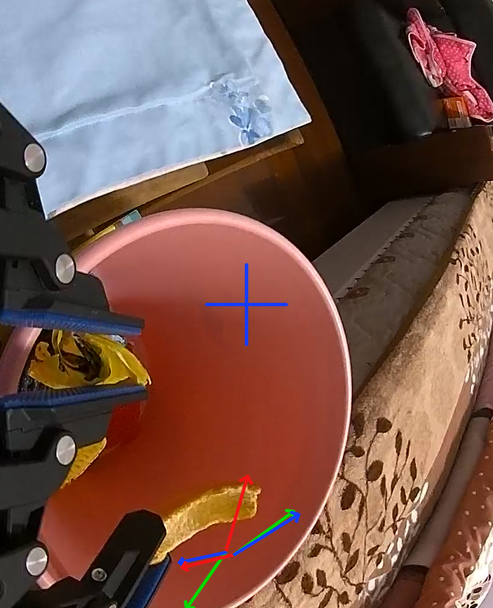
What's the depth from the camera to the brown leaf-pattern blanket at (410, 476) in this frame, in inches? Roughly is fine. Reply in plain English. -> I'd estimate 14 in.
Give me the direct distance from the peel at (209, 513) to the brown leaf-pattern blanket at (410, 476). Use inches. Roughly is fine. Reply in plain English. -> Looks like 13 in.
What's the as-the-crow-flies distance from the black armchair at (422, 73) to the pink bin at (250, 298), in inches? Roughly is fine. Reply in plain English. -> My estimate is 49 in.
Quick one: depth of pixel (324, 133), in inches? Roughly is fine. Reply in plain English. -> Estimated at 45 in.
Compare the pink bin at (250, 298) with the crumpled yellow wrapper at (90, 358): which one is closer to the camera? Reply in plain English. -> That's the crumpled yellow wrapper.
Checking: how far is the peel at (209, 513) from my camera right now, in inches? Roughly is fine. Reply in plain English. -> Its depth is about 5 in.
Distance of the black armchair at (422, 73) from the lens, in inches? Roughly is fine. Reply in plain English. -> Somewhere near 38 in.
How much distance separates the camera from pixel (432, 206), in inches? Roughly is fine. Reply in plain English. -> Depth: 38 in.
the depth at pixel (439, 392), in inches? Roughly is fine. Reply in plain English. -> 17 in or so.
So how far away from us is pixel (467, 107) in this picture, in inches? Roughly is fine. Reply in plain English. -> 42 in from the camera.
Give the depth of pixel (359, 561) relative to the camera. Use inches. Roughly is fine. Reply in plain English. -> Somewhere near 11 in.
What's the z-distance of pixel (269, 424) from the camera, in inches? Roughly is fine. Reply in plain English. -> Approximately 10 in.
